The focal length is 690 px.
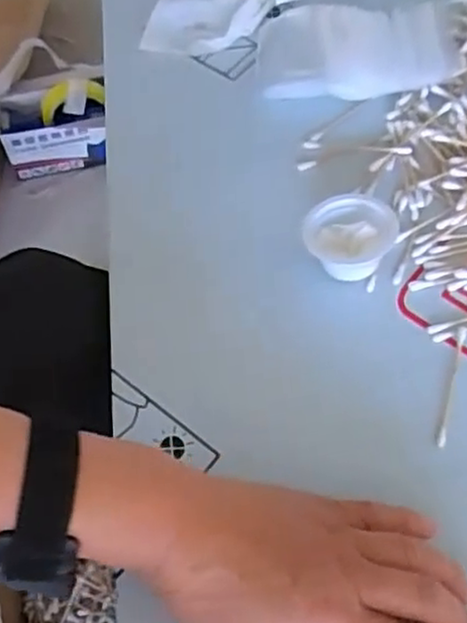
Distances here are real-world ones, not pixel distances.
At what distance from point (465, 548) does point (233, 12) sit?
15.90 inches

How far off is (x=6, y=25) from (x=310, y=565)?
3.705 ft

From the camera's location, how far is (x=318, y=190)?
458 millimetres

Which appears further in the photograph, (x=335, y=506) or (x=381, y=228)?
(x=381, y=228)

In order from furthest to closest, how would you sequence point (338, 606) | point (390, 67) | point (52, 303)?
1. point (390, 67)
2. point (52, 303)
3. point (338, 606)

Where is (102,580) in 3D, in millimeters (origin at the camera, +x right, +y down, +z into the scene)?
(-135, 278, 703)

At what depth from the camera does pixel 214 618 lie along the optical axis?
0.948 feet

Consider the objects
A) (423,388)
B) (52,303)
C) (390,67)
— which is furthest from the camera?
(390,67)

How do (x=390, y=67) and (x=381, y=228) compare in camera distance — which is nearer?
(x=381, y=228)

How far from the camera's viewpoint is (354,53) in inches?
19.53

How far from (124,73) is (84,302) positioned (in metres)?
0.185

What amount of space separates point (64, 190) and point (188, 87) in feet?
1.969

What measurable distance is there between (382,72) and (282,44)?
0.079 m

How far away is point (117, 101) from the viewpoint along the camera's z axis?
502 mm

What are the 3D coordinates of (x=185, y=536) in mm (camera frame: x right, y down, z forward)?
(-21, 96, 295)

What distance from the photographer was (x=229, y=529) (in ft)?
1.002

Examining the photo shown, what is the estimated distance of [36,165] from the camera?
102.9 cm

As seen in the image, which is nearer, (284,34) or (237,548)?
(237,548)

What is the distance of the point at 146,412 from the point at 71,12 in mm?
946

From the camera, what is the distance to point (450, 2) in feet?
1.728

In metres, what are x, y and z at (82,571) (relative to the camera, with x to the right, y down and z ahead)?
(-0.158, 0.271, 0.708)

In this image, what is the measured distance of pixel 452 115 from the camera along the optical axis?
0.474 metres

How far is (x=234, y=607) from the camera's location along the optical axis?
288 mm
